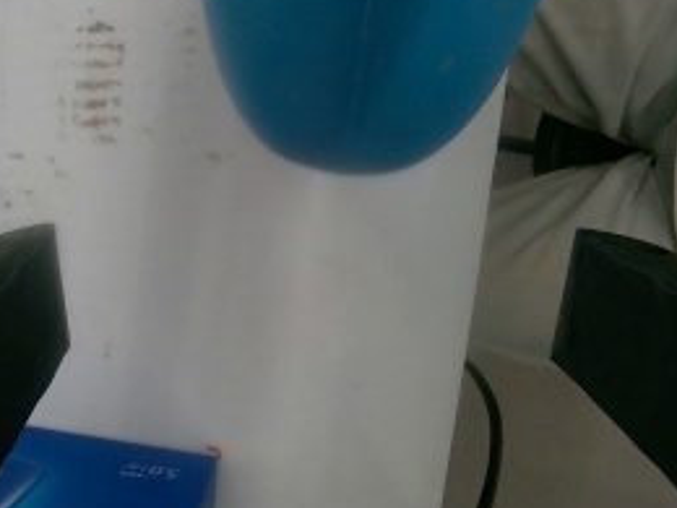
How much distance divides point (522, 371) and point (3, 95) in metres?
0.997

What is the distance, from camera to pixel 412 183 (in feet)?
1.114

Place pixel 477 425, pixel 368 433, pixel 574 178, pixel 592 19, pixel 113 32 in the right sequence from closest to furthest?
pixel 113 32
pixel 368 433
pixel 592 19
pixel 574 178
pixel 477 425

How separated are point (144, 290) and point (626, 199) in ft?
1.272

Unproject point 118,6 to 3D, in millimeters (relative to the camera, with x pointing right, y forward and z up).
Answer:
(-131, 315, 147)

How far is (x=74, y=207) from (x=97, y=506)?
0.174 meters

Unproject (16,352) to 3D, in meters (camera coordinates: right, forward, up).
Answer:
(-0.047, 0.076, -0.014)

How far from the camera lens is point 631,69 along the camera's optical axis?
0.461m

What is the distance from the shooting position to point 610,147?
563 mm

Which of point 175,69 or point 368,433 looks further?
point 368,433

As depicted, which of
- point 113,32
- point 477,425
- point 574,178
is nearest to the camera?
point 113,32

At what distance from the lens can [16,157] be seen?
1.070ft

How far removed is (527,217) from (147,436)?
1.162 ft

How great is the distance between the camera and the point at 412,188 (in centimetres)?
34.0

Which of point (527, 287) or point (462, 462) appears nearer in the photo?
point (527, 287)

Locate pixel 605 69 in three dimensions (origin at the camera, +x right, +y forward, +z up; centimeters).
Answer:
(20.2, 46.3, 14.3)

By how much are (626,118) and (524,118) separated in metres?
0.098

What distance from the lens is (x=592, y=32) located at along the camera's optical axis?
0.451 m

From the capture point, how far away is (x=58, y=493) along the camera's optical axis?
0.295 metres

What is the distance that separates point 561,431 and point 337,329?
90.9cm

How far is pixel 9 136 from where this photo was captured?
0.324 meters

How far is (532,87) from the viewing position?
502 mm

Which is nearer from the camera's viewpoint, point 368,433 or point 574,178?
point 368,433
